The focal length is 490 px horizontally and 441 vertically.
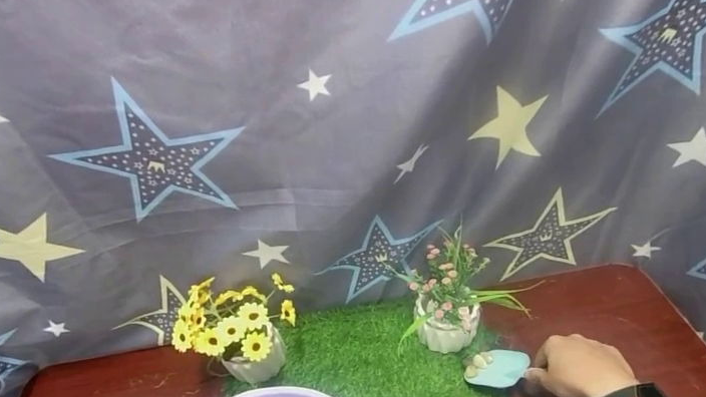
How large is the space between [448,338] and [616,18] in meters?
0.447

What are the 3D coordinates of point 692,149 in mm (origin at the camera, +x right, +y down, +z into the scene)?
(420, -66, 623)

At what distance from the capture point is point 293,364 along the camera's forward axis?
688mm

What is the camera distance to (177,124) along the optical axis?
506mm

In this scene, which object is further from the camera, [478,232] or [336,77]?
[478,232]

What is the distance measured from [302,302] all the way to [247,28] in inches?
17.37

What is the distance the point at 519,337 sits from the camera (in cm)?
69.0

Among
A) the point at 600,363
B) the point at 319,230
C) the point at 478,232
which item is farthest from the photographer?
the point at 478,232

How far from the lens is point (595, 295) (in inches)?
29.57

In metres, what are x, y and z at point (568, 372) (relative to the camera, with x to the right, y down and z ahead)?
(0.221, 0.198, 0.484)

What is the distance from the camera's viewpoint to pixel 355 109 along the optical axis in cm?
51.0

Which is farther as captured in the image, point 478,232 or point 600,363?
point 478,232

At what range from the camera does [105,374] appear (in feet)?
2.436

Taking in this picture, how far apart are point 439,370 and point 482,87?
1.360ft

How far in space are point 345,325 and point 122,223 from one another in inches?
13.78

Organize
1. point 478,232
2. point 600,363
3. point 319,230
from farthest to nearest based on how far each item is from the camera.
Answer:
point 478,232 → point 319,230 → point 600,363

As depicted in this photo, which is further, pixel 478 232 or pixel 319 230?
pixel 478 232

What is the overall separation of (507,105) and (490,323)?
35.4 centimetres

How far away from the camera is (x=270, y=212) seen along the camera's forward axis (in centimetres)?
59.5

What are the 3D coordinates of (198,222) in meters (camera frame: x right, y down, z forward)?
(-0.191, 0.034, 0.603)

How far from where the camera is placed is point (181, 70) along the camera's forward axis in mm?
471

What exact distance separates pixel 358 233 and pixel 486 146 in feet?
0.655

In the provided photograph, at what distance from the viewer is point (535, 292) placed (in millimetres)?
769
